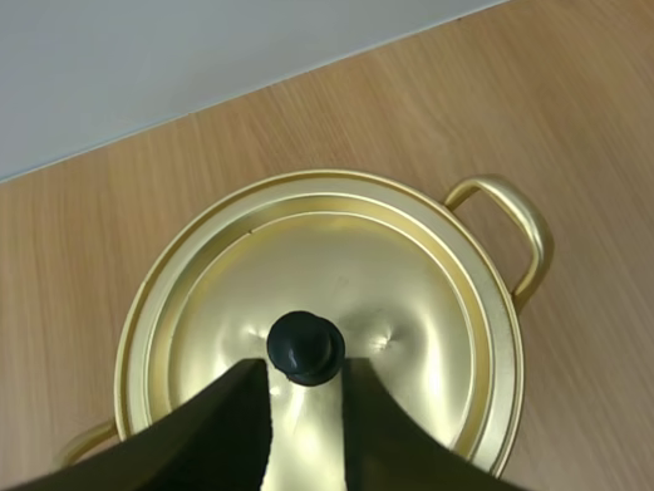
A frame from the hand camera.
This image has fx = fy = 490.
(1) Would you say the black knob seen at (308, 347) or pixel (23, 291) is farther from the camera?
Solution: Pixel (23, 291)
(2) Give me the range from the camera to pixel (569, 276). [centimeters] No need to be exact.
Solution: 26 centimeters
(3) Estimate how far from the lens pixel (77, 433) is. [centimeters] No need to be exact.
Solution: 28 centimeters
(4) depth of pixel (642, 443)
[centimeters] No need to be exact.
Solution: 22 centimeters
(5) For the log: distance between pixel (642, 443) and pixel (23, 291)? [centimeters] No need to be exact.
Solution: 37 centimeters
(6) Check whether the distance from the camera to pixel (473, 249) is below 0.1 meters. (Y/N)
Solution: N
